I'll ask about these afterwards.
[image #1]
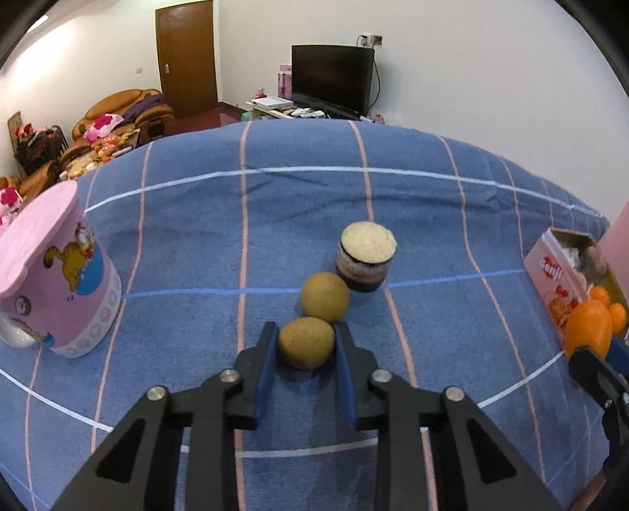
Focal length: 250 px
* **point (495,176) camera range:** 7.5 in
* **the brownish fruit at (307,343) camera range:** 4.0 in
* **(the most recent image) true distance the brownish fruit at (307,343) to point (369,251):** 2.5 in
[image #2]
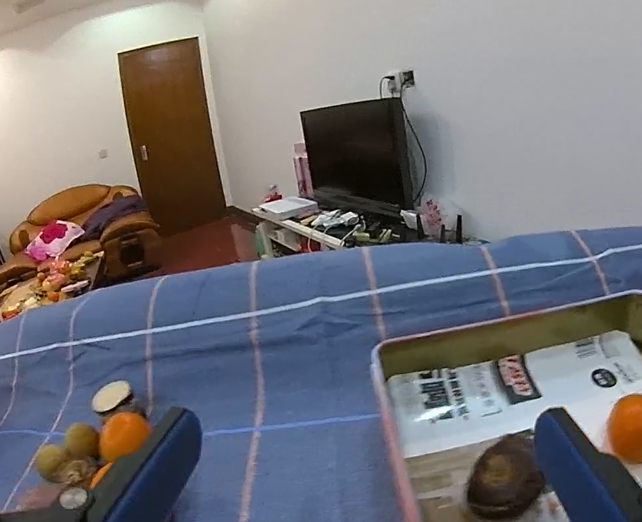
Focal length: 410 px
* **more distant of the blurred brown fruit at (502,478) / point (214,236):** point (214,236)
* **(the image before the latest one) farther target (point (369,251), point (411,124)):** point (411,124)
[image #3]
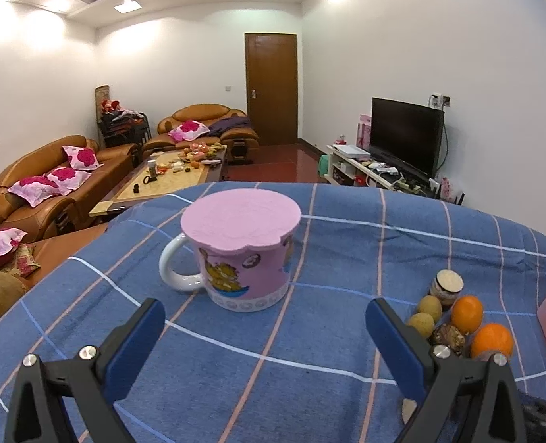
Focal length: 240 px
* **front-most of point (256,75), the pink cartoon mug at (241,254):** the pink cartoon mug at (241,254)
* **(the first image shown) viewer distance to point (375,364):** 3.4 in
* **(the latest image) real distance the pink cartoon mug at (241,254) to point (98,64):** 189.8 in
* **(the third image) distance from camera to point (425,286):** 8.7 in
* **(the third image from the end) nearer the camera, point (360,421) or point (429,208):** point (360,421)
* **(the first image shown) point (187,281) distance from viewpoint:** 5.6 in
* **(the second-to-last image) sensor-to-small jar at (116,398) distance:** 9.4 in
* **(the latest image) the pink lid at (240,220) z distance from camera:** 7.6 in
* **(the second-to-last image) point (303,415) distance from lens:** 9.5 in
